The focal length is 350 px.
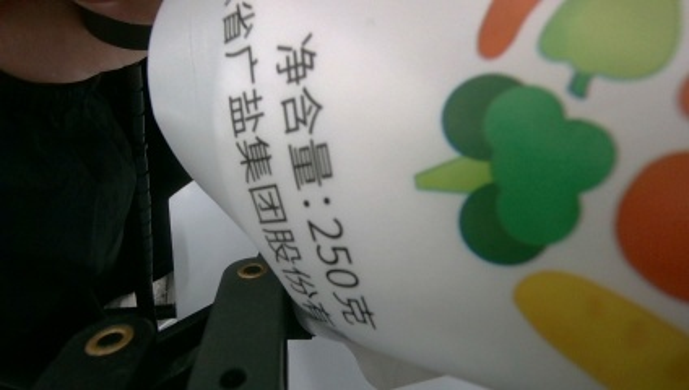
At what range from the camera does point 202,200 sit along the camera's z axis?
360 mm

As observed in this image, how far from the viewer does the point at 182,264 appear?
301 millimetres

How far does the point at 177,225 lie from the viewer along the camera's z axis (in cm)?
34.9

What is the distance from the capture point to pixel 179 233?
337 millimetres

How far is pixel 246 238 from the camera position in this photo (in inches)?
11.22

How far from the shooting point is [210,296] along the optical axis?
10.12 inches
